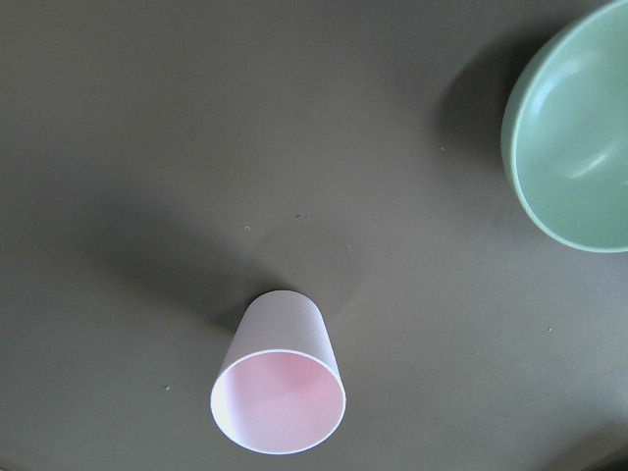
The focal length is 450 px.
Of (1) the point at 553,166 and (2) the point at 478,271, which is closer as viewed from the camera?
(1) the point at 553,166

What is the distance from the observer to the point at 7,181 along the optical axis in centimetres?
28.5

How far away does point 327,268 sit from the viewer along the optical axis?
31.7 centimetres

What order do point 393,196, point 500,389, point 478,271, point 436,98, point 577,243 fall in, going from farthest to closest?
point 500,389
point 478,271
point 393,196
point 436,98
point 577,243

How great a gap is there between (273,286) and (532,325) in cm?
19.6

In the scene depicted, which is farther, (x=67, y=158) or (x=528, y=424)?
(x=528, y=424)

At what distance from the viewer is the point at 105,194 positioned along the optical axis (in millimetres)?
291

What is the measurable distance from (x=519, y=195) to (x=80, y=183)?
0.261 metres

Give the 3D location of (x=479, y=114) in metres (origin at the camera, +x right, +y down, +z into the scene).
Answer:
(0.101, -0.074, 0.279)

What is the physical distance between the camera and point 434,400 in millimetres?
366

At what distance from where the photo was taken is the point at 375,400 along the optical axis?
1.192ft

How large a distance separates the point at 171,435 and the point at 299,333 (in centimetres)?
18.5

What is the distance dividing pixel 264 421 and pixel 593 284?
0.251 metres

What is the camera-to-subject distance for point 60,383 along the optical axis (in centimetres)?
34.6

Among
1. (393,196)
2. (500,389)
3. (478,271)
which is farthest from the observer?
(500,389)

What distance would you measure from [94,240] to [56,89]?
0.318 feet

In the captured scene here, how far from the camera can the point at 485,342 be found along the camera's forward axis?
34.6 centimetres

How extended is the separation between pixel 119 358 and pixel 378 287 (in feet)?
0.657

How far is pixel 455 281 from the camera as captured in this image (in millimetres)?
324

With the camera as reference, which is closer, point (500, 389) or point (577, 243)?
point (577, 243)

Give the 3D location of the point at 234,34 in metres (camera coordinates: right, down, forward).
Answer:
(-0.046, -0.113, 0.258)

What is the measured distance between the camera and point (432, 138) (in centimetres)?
28.4

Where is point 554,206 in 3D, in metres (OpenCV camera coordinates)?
(0.141, -0.016, 0.267)
